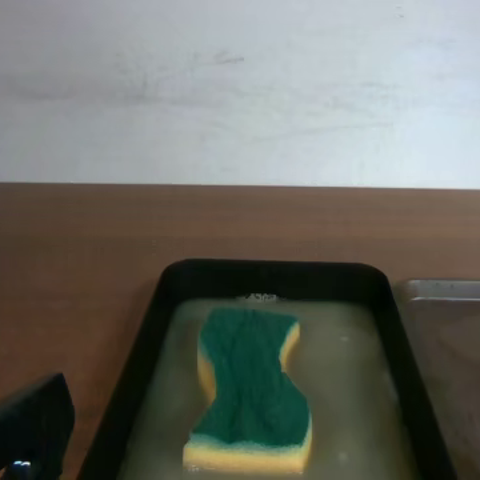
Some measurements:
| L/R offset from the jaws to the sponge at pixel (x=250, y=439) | left by 2.0 centimeters |
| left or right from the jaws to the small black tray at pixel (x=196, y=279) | left |
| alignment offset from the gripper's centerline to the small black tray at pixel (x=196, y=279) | left by 7.8 centimeters, down by 12.2 centimeters |
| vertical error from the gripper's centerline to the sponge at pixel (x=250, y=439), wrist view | down by 12.8 centimeters |
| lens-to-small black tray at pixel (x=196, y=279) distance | 37.4 centimeters |
